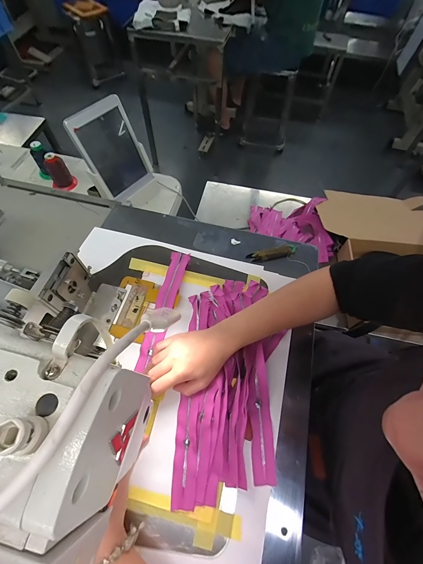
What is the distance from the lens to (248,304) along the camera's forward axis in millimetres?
468

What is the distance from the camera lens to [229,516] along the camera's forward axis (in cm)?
33.9

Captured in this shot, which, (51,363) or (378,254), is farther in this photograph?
(378,254)

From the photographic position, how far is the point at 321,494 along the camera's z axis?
0.471m

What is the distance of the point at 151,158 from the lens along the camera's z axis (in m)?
1.827

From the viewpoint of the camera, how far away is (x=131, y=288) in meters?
0.476

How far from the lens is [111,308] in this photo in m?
0.454

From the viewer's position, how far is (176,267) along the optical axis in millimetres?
500

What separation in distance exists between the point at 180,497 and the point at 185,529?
3.3cm

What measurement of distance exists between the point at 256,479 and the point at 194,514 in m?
0.091

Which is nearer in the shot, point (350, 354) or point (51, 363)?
point (51, 363)

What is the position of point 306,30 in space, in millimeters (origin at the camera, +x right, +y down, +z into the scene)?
(588, -1552, 1604)

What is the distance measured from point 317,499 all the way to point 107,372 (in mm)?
518

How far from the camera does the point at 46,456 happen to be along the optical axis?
0.140m

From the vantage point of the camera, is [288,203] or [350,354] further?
[288,203]

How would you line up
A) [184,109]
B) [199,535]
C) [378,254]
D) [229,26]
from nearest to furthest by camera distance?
1. [199,535]
2. [378,254]
3. [229,26]
4. [184,109]

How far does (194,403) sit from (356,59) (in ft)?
9.300

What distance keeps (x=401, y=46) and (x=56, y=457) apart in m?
2.281

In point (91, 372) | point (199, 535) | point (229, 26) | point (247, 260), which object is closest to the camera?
point (91, 372)

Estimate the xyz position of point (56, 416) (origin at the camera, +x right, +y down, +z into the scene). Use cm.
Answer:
(-9.4, 8.2, 15.8)

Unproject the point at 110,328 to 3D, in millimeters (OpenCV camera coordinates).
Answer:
(-172, 78, 441)

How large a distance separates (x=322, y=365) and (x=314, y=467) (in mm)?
187

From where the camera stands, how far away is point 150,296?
470 mm
